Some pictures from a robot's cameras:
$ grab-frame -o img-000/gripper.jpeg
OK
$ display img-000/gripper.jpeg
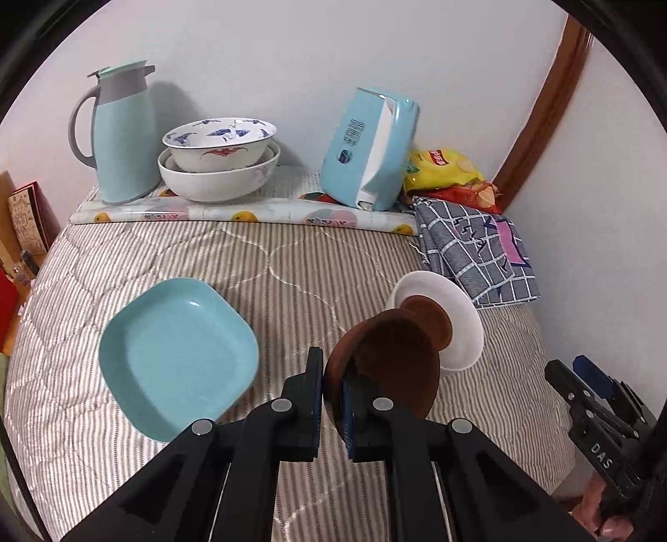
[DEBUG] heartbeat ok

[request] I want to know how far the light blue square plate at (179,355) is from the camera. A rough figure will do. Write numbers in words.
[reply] Twenty-one centimetres.
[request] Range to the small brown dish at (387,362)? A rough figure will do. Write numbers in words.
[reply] Twelve centimetres.
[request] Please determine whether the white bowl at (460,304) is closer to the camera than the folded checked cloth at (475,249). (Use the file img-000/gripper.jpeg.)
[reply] Yes.
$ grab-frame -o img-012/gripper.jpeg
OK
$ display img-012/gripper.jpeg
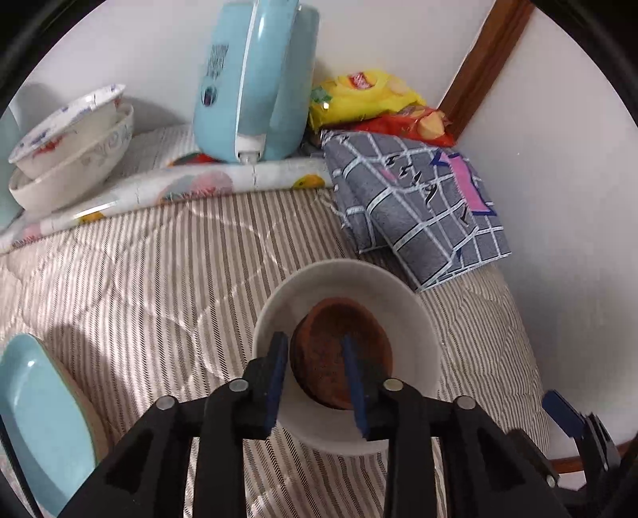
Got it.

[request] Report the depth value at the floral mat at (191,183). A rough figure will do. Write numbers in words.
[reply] Twenty-one centimetres.
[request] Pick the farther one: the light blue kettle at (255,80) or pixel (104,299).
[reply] Pixel (104,299).
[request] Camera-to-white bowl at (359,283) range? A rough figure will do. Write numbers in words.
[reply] Seventeen centimetres.
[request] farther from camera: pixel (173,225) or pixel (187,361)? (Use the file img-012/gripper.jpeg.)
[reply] Pixel (173,225).
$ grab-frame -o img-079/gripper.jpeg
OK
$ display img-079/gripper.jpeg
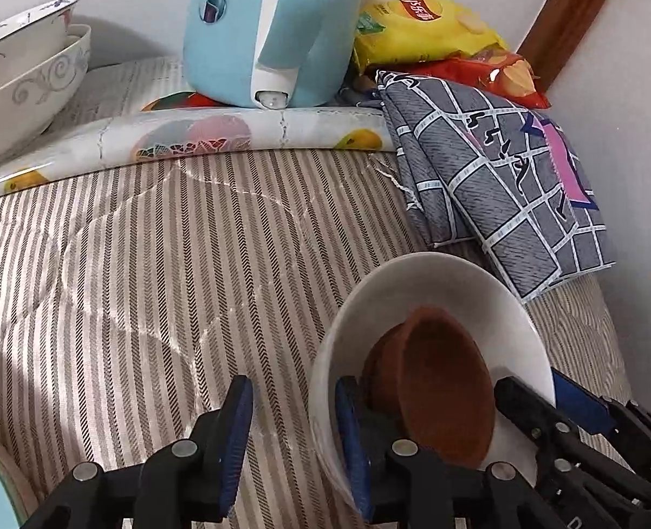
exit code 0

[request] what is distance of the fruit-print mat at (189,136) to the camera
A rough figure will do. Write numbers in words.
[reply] Nineteen centimetres.
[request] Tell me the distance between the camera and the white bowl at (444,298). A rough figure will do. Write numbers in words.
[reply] Fifteen centimetres.
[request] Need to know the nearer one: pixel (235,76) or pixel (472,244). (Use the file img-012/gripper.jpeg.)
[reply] Pixel (235,76).
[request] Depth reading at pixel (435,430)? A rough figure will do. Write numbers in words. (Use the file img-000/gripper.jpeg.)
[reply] Seven centimetres.
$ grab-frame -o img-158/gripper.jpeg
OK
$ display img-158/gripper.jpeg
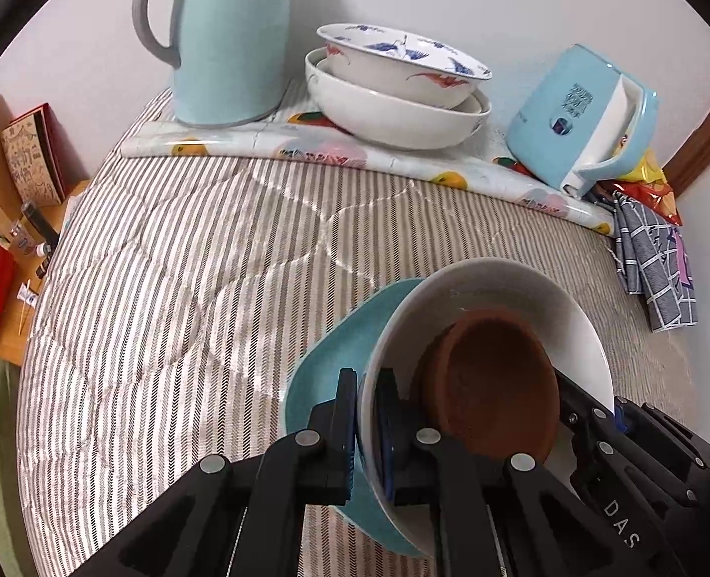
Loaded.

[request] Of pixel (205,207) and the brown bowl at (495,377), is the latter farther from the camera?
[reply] No.
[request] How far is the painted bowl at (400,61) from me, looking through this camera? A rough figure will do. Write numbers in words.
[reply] Nineteen centimetres.
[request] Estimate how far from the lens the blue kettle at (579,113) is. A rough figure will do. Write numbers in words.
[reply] Twenty-four centimetres.
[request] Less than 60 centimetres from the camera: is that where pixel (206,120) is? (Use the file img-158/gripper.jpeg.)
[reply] Yes.
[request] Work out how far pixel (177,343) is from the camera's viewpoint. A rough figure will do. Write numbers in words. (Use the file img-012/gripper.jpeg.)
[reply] Sixteen centimetres.
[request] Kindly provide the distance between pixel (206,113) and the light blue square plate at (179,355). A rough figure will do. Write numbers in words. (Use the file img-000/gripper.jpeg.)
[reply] Forty-two centimetres.
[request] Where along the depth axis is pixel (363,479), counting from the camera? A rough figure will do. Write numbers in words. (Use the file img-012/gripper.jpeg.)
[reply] Fourteen centimetres.
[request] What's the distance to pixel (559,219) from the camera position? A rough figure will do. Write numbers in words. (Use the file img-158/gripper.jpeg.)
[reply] Thirty-one centimetres.
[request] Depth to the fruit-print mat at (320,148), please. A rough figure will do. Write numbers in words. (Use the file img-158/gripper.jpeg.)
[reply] Twenty-five centimetres.
